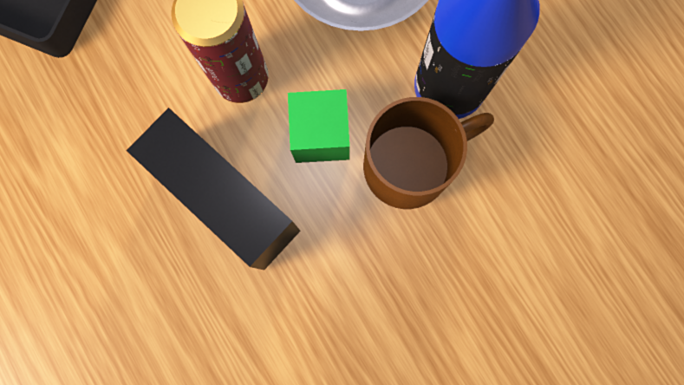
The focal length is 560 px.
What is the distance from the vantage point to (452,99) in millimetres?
475

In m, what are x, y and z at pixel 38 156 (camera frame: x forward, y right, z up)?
(0.528, -0.285, 0.034)

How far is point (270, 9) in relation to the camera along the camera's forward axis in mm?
550

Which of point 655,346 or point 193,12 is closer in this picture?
point 193,12

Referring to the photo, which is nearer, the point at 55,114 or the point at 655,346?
the point at 655,346

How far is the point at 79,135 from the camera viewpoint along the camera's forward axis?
0.53 metres

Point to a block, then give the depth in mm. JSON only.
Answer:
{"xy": [213, 191], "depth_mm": 442}

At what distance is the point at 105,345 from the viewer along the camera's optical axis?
1.636 ft

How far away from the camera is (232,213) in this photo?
0.44m

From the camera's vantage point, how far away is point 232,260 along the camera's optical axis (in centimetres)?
51.0

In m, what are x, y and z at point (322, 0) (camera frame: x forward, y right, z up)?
(0.542, -0.018, 0.183)

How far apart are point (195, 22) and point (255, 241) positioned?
0.17 metres

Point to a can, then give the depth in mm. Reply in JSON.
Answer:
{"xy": [221, 39], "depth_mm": 405}

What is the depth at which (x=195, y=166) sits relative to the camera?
446 millimetres

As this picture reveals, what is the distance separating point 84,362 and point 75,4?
0.33 meters

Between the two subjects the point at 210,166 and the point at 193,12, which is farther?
the point at 210,166

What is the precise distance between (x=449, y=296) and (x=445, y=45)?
0.22 metres

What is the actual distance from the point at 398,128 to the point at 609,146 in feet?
0.64

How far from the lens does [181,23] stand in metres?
0.41

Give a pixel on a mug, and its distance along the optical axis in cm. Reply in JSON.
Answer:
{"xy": [417, 150], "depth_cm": 52.1}
